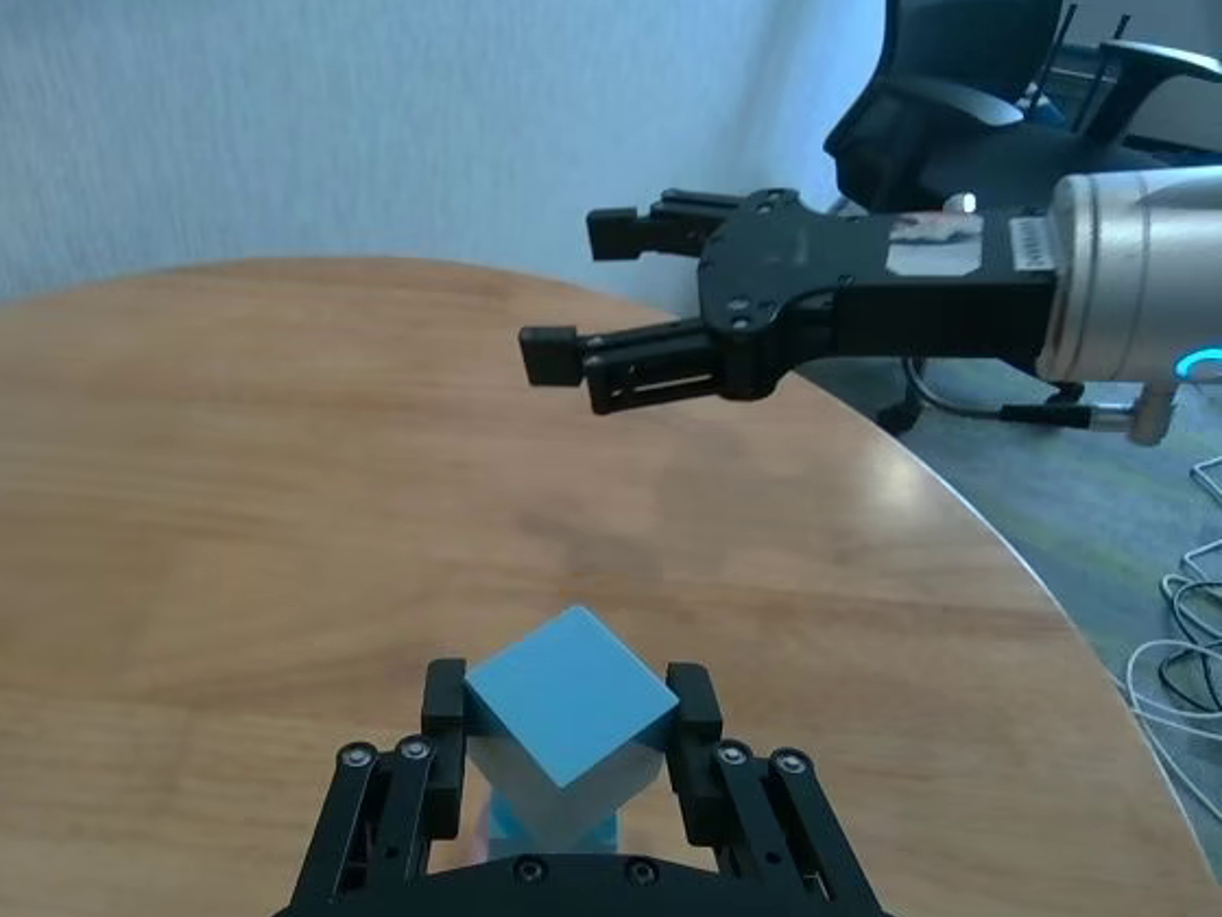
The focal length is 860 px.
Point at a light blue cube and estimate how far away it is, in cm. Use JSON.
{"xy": [570, 712], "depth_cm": 16.0}
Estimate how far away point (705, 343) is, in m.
0.246
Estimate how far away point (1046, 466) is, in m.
1.649
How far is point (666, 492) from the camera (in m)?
0.365
